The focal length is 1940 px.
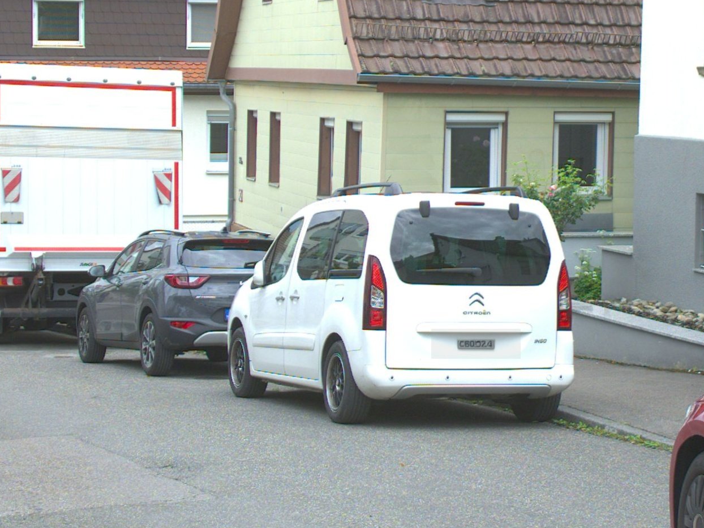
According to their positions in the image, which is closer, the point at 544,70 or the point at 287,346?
the point at 287,346

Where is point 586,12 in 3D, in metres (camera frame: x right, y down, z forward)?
(3.15, -3.36, 26.01)

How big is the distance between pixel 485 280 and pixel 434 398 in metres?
0.95

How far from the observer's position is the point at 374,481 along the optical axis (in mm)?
11482

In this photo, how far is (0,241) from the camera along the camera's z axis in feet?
80.2

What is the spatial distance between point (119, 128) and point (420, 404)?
11.5 meters

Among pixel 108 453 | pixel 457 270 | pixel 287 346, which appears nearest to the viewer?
pixel 108 453

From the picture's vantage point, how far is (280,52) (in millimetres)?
31225

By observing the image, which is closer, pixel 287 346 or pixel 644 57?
pixel 287 346

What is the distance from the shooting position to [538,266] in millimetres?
14354

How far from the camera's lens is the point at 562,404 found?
14.8 meters

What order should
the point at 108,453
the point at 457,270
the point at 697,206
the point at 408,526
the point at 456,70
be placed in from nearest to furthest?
the point at 408,526 < the point at 108,453 < the point at 457,270 < the point at 697,206 < the point at 456,70

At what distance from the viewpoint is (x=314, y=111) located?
96.9 feet

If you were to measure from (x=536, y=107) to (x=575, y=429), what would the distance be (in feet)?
35.6

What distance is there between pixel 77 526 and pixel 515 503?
2.39 metres

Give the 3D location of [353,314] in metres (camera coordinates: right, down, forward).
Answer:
(0.01, 0.38, 14.62)

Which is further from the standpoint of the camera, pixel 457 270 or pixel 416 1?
pixel 416 1

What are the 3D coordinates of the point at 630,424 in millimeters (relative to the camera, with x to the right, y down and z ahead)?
(2090, 1195, 14512)

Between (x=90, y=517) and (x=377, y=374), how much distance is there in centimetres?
407

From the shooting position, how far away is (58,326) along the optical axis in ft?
88.1

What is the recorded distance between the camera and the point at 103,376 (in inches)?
792

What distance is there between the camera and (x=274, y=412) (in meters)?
16.0

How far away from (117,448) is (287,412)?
2.61 metres
